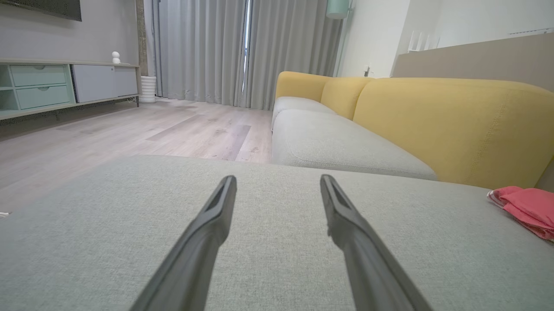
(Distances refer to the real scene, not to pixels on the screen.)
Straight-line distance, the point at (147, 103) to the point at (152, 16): 56 inches.
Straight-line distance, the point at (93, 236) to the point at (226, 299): 7 inches.
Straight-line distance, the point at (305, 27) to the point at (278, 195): 145 inches.
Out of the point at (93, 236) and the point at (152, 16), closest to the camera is the point at (93, 236).
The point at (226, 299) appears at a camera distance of 7 inches.
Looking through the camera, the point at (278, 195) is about 14 inches away.
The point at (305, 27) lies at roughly 128 inches from the camera.
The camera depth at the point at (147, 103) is 115 inches.
